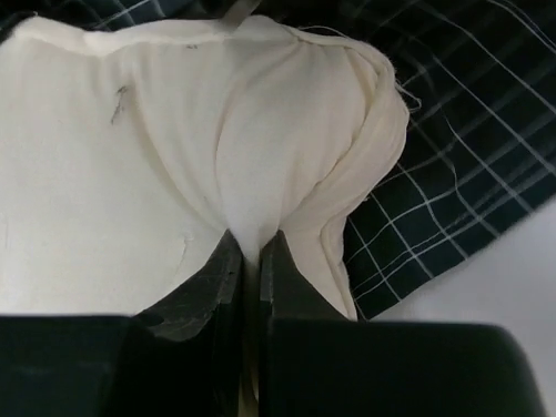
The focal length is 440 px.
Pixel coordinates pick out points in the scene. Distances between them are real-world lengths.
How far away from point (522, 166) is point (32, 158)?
0.210m

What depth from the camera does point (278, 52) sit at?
16.3 centimetres

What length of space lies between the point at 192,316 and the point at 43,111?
0.166 meters

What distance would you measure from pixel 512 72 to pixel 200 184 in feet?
0.433

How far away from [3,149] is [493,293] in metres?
0.225

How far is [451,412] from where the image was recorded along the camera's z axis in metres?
0.030

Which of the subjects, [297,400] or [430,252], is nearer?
[297,400]

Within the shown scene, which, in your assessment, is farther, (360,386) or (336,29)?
(336,29)

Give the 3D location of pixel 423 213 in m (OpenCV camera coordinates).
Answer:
(0.057, 0.002, 0.172)

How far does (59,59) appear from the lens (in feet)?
0.663

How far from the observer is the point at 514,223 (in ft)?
0.554

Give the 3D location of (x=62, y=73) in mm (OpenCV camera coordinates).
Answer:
(-101, -63, 199)

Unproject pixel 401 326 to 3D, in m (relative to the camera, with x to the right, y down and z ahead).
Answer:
(0.009, 0.009, 0.034)

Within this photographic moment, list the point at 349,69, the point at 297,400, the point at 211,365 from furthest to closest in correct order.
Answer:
1. the point at 349,69
2. the point at 211,365
3. the point at 297,400

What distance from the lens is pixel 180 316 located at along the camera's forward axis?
78 millimetres

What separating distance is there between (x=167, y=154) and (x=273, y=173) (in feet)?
0.192

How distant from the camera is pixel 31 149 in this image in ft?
0.647

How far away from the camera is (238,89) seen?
0.532 ft

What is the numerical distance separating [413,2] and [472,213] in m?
0.089

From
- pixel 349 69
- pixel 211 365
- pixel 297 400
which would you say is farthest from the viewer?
pixel 349 69

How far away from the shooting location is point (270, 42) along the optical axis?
6.55 inches

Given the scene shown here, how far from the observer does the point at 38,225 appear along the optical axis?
7.46 inches

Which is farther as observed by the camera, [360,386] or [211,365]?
[211,365]
